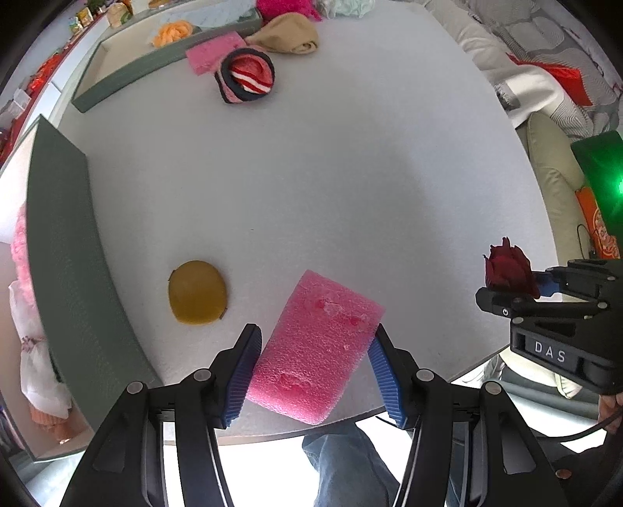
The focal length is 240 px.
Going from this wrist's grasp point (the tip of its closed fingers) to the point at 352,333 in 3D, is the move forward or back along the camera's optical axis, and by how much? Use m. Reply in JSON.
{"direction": "back", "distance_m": 0.036}

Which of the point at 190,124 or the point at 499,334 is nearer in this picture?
the point at 190,124

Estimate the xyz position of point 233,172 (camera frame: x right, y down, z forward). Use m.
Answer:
(-0.065, -0.077, 0.178)

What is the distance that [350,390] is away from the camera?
0.178m

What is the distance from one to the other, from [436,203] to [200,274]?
227mm

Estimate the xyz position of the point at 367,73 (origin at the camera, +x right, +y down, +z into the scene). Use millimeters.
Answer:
(69, -240, 223)

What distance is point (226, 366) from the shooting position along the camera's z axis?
3.03 inches

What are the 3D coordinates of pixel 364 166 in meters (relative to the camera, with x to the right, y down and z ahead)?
(0.047, -0.091, 0.203)

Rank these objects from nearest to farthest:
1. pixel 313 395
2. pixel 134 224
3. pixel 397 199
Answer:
pixel 313 395, pixel 134 224, pixel 397 199

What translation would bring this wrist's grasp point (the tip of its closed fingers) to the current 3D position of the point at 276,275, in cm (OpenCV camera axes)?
(-2.7, -2.8, 4.9)

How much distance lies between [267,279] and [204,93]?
0.203 meters

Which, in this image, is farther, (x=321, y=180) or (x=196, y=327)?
(x=321, y=180)

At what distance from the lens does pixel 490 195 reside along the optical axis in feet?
0.776

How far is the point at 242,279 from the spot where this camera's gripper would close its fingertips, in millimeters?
73

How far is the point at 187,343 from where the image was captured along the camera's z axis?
15.9 cm

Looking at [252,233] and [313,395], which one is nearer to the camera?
[313,395]

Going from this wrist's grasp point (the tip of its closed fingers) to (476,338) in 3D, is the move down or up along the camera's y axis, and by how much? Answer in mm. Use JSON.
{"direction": "down", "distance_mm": 42}

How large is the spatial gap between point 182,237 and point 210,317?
0.214ft

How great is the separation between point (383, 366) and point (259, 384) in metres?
0.051

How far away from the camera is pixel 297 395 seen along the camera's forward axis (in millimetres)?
89

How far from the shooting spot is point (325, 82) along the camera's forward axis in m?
0.210

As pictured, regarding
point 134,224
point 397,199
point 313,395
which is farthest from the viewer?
point 397,199

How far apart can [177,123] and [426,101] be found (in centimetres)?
29.9

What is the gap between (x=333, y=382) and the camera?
0.090 m

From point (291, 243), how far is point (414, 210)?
0.395 feet

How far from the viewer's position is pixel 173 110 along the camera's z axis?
6.79 inches

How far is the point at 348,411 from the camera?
0.176 metres
